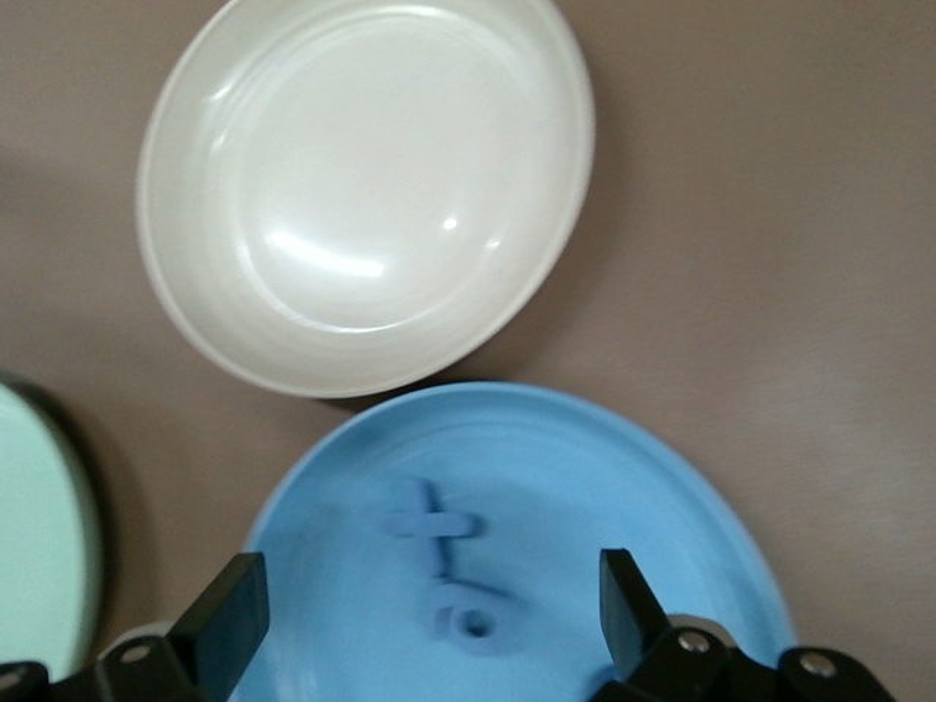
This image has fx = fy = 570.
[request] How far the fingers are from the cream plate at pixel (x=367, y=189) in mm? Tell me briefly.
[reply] approx 165 millimetres
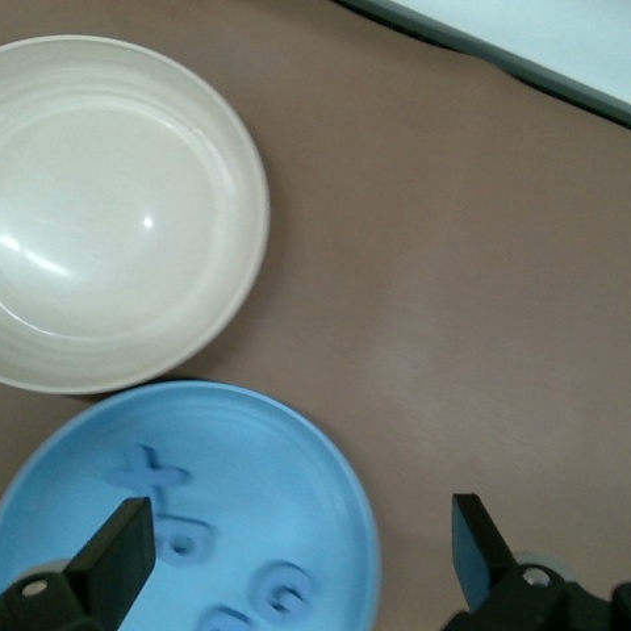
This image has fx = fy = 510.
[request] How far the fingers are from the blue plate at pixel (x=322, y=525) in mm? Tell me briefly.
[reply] approx 140 millimetres
